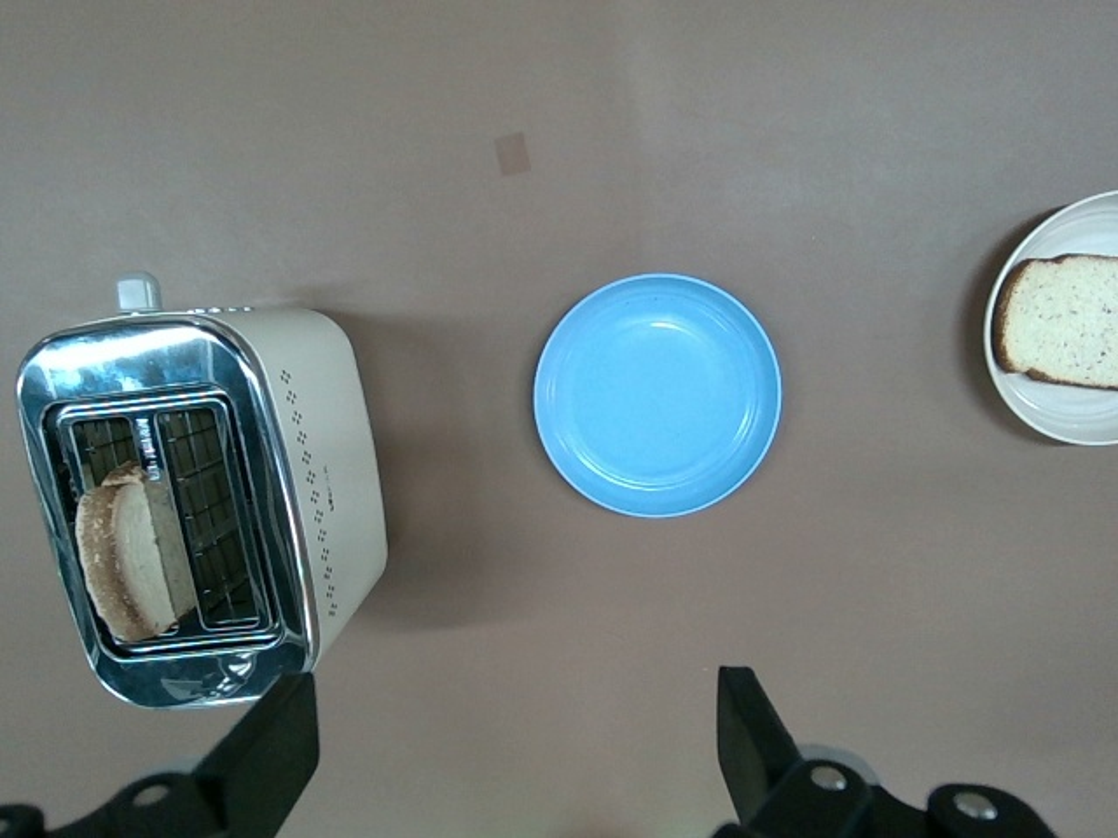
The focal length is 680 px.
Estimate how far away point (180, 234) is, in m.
0.552
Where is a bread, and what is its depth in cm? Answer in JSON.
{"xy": [130, 533], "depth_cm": 38.2}
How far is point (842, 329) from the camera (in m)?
0.554
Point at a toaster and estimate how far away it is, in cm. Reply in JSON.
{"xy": [234, 405], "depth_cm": 39.3}
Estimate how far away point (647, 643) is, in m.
0.611
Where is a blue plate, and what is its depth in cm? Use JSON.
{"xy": [657, 374], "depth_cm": 55.5}
